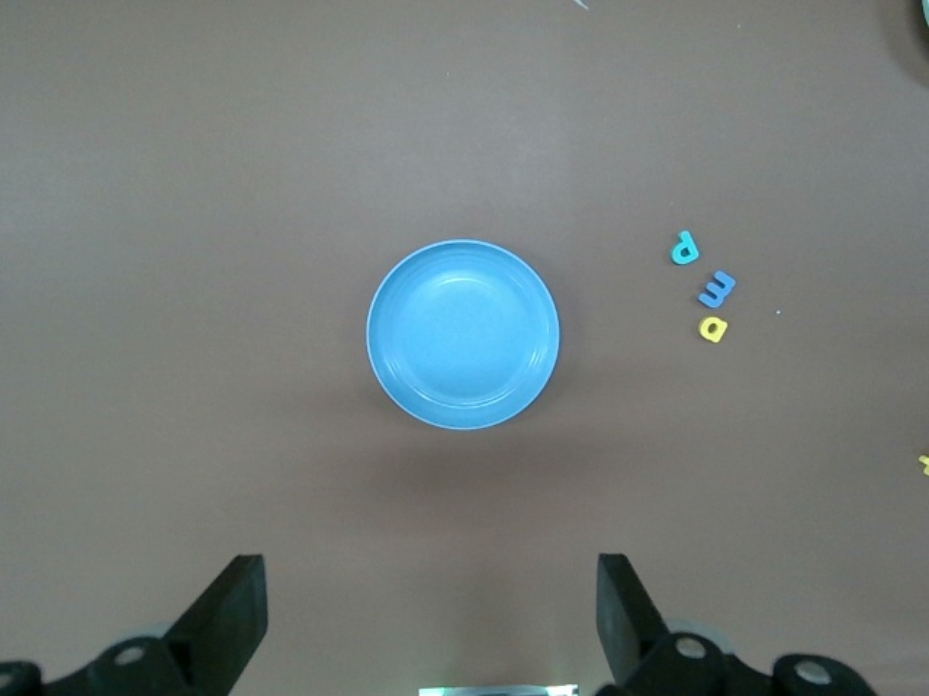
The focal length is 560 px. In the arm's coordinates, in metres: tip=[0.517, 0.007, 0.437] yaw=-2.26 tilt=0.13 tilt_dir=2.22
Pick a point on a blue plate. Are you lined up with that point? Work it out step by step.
Blue plate: at (462, 318)
Where the gripper would land: (471, 323)
Offset right in the image: about -0.009 m
Offset up in the image: about 0.007 m
Image right, in the arm's axes = (cos(yaw), sin(yaw)) = (cos(-2.26), sin(-2.26)) = (-0.636, -0.772)
Image up, in the arm's axes = (-sin(yaw), cos(yaw)) = (0.772, -0.636)
Move = offset right * image right + offset up * image up = -0.009 * (-0.636, -0.772) + 0.007 * (0.772, -0.636) = (0.011, 0.002) m
Goal = tip + move = (0.517, 0.007) + (0.011, 0.002) = (0.528, 0.009) m
Length of the move = sqrt(0.011^2 + 0.002^2) = 0.011 m
Lined up (within 0.02 m)? 0.011 < 0.02, so yes
